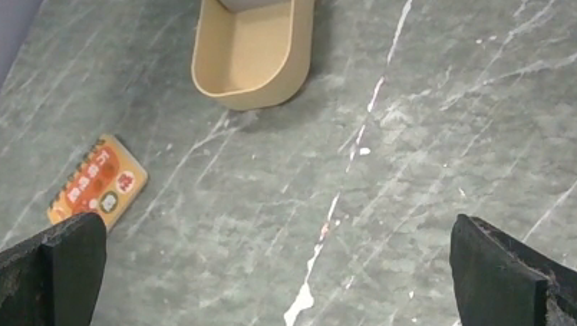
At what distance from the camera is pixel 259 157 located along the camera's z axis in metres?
0.55

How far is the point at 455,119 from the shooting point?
1.524 feet

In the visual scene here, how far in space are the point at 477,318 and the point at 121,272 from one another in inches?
19.81

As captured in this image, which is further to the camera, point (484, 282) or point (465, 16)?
point (465, 16)

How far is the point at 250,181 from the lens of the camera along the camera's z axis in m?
0.54

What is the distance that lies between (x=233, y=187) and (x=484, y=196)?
8.57 inches

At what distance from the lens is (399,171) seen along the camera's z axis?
0.47 meters

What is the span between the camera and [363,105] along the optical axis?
1.667 ft

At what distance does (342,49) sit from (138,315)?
0.968 feet

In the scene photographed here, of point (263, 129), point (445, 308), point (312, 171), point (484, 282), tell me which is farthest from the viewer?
point (263, 129)

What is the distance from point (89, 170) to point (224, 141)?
158 millimetres

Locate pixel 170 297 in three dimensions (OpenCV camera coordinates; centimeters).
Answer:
(-10.3, 11.7, 54.7)

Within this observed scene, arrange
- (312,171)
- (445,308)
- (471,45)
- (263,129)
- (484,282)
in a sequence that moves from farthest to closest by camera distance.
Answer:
1. (263,129)
2. (312,171)
3. (471,45)
4. (445,308)
5. (484,282)

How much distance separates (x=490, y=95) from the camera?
456 mm

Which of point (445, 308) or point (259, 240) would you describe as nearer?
point (445, 308)

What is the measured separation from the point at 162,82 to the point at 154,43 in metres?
0.05

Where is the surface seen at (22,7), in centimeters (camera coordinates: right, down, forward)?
(-33.9, -19.8, 79.5)

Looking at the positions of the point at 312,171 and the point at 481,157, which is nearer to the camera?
the point at 481,157

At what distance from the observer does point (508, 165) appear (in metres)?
0.43

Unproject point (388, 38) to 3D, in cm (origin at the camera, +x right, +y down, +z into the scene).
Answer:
(8.4, -10.4, 51.6)

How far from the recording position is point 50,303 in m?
0.12

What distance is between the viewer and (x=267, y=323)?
491mm

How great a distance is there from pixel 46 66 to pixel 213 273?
1.227 feet
